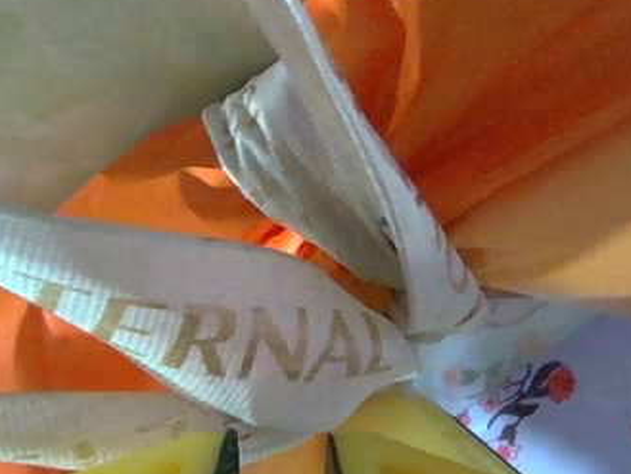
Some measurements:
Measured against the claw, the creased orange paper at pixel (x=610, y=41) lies right.
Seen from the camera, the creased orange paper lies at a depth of 10.9 cm.
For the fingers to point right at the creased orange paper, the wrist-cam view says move up.
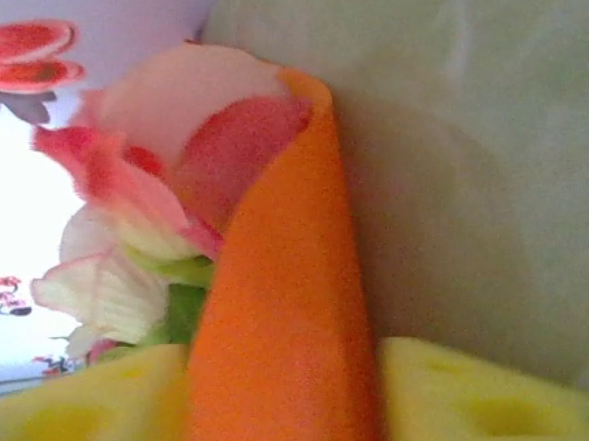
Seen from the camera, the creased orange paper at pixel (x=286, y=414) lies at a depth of 9.1 cm.
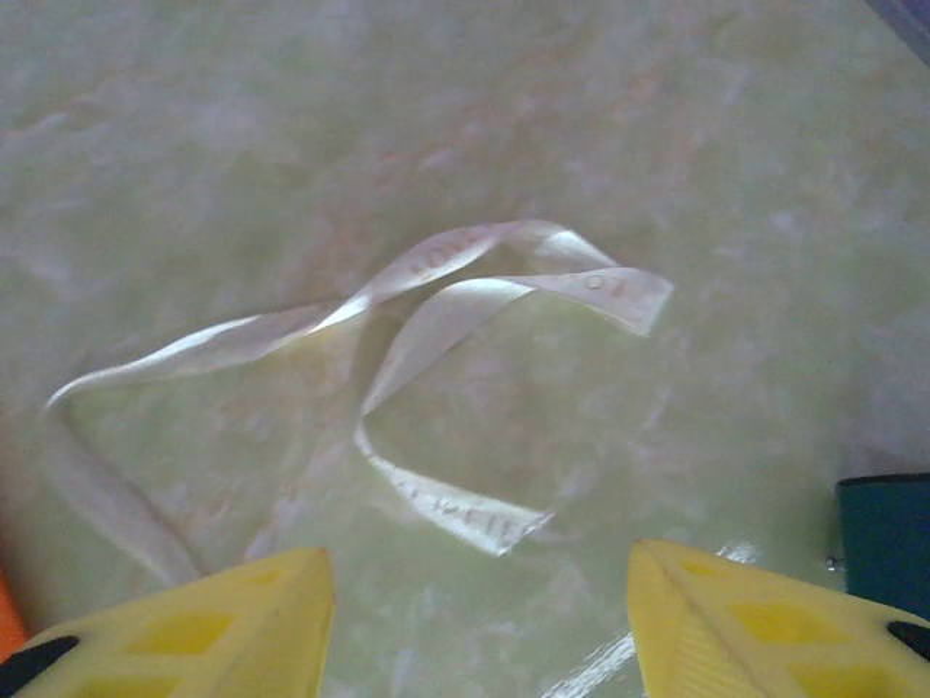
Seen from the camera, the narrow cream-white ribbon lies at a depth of 26.8 cm.
